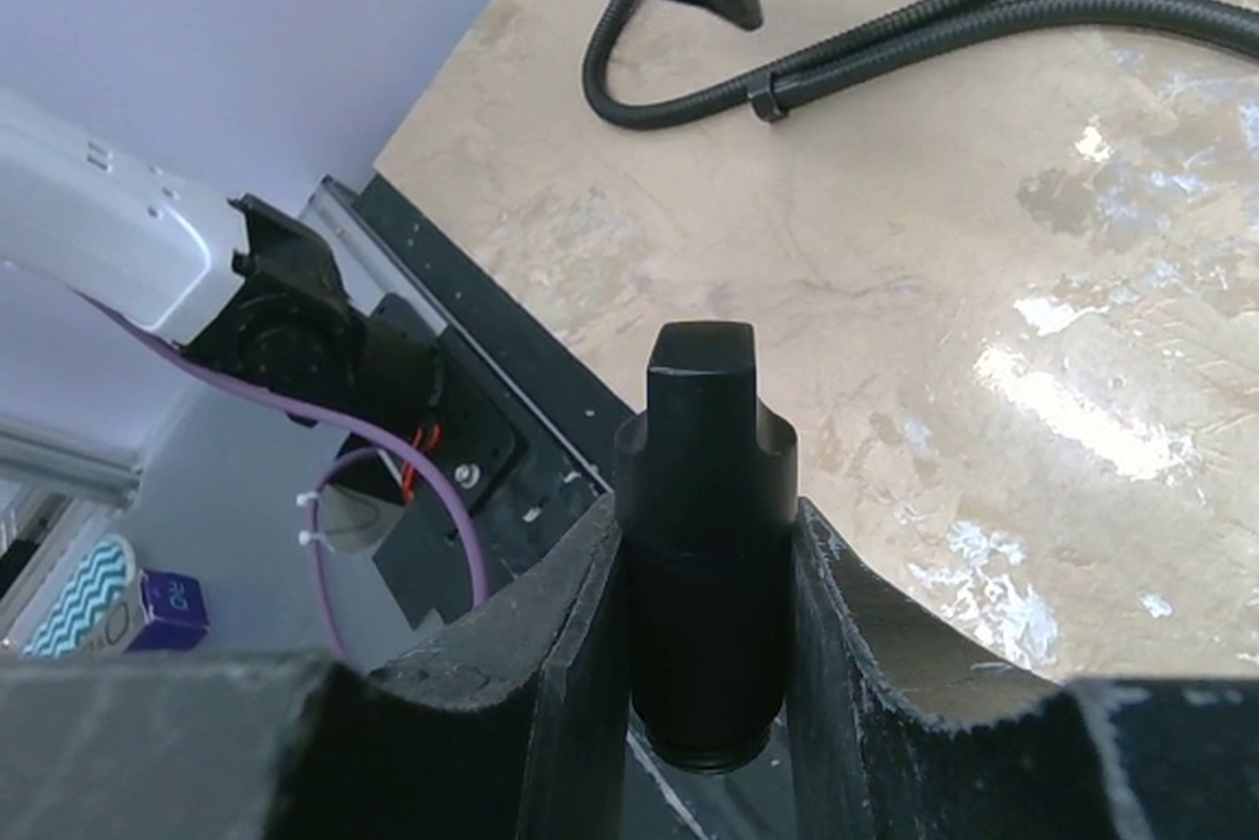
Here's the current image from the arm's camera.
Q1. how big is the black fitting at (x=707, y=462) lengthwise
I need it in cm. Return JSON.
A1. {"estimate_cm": 6.5}

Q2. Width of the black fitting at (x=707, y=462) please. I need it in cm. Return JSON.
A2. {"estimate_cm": 2.3}

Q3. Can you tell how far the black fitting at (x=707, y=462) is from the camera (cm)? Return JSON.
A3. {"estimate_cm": 10.8}

